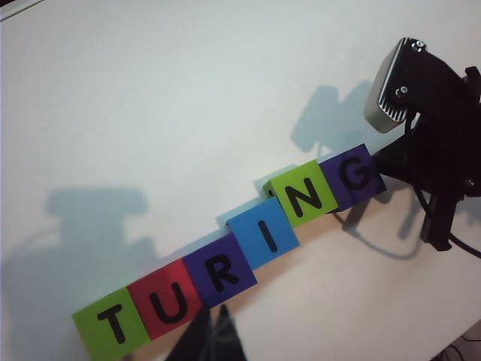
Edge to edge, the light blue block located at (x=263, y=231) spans 5cm.
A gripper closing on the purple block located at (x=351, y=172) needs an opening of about 5cm.
